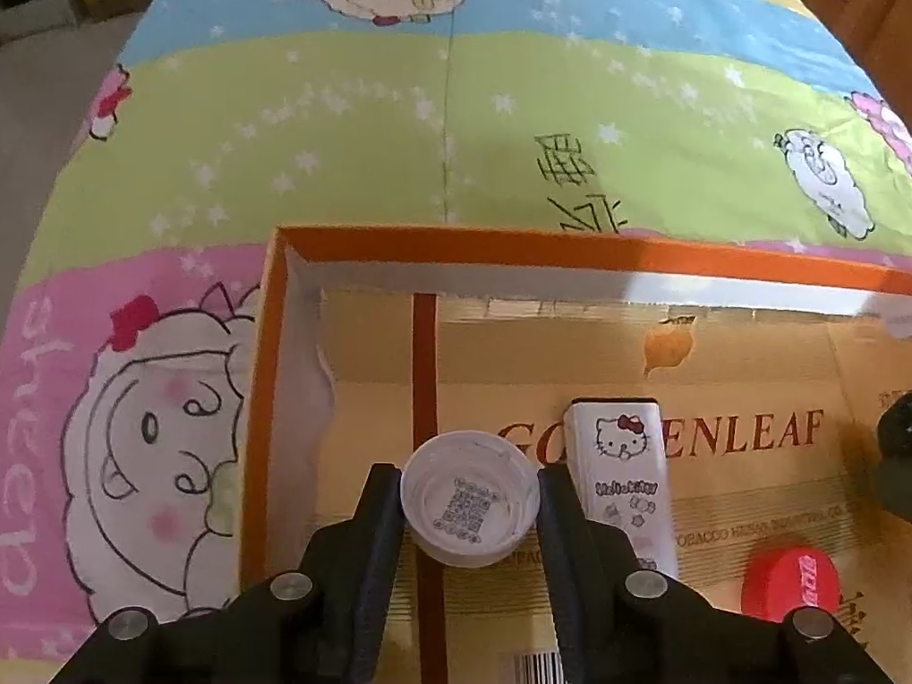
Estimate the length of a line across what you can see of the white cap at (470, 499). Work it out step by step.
Real span: about 3.1 cm
Edge pixels: (470, 431), (470, 567)
Span in the image = 567 - 431 = 136 px
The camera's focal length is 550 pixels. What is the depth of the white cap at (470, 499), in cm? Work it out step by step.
Distance = focal length * real span / span in the image = 550 * 3.1 / 136 = 12.5 cm
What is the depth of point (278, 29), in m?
0.23
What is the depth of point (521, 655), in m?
0.12
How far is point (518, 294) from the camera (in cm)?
15.9
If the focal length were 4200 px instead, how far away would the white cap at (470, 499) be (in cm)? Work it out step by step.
Distance = focal length * real span / span in the image = 4200 * 3.1 / 136 = 95.7 cm
